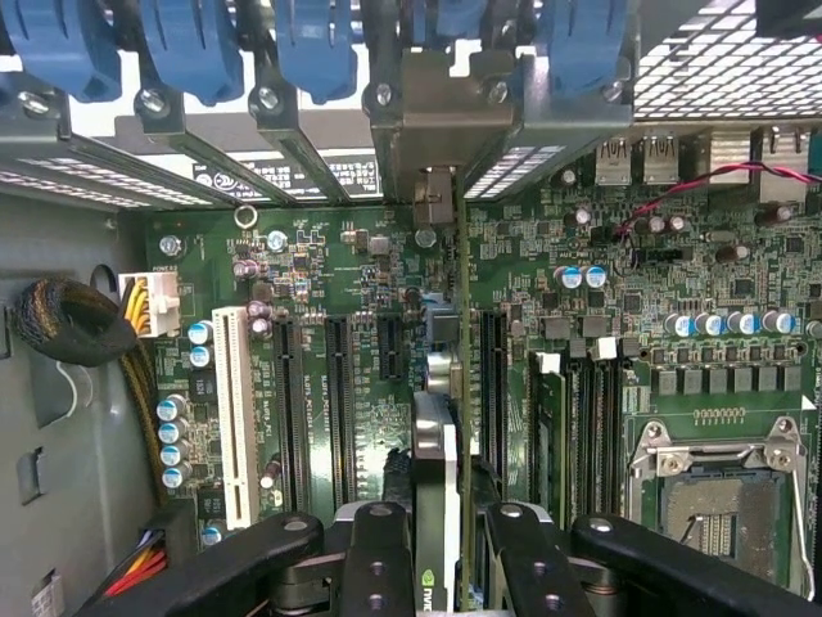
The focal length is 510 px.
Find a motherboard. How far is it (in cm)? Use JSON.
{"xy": [335, 270], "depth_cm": 20.0}
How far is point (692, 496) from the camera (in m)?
0.210
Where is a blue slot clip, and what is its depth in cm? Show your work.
Location: (316, 45)
Edges: (279, 54), (352, 46)
Apparent size = sqrt((352 - 279)^2 + (54 - 46)^2) = 73 px
Actual size: about 1.1 cm
Depth = focal length * actual size / apparent size = 510 * 1.1 / 73 = 7.7 cm
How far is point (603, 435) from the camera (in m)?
0.206
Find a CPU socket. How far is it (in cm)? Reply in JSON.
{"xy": [719, 495], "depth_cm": 21.1}
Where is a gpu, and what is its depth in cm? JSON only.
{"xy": [434, 462], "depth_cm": 13.0}
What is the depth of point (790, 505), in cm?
21.3
